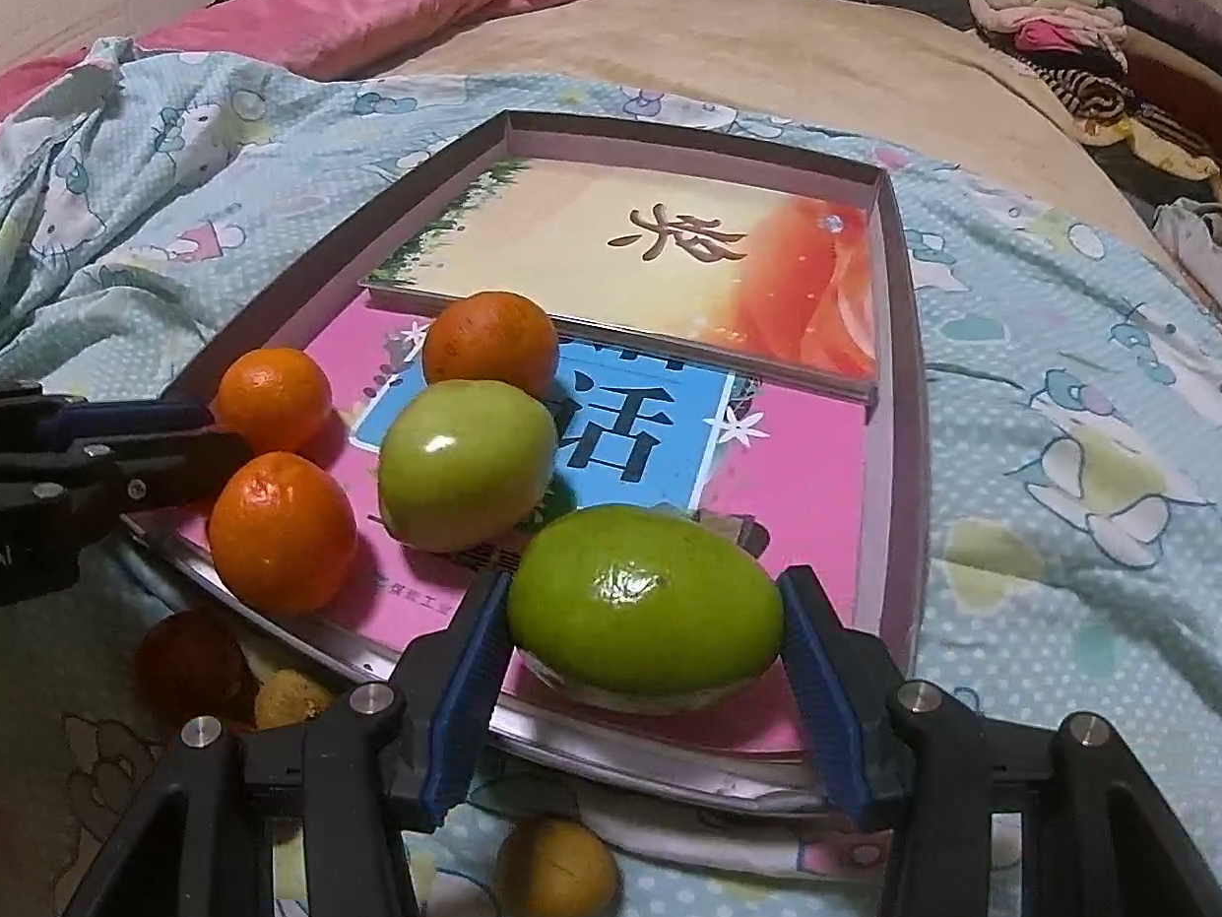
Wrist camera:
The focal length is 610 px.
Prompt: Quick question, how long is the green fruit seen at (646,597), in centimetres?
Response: 5.0 centimeters

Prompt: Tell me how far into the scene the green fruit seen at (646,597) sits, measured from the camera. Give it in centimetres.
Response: 9.8 centimeters

